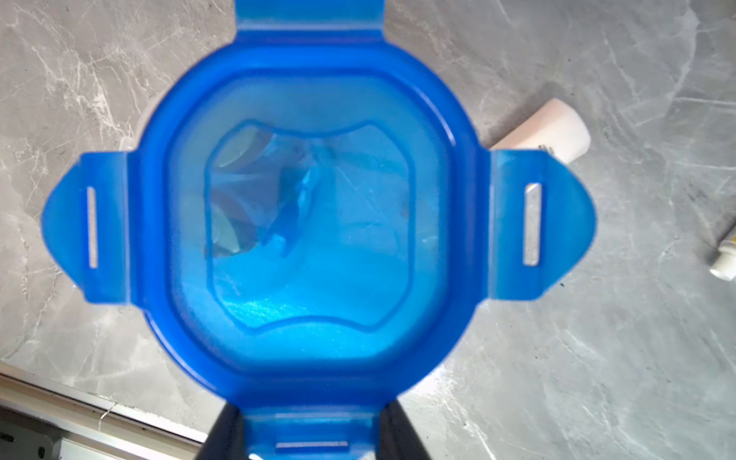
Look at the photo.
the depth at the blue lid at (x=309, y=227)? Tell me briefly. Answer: Estimated at 8.1 cm.
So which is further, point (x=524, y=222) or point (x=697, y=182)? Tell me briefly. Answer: Point (x=697, y=182) is further away.
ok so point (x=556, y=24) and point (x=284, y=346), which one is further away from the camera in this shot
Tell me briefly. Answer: That would be point (x=556, y=24).
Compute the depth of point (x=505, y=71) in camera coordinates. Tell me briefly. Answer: Roughly 25.8 cm.
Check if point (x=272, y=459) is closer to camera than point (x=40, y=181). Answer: yes
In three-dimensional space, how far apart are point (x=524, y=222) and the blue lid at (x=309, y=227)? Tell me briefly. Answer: Roughly 5.0 cm.
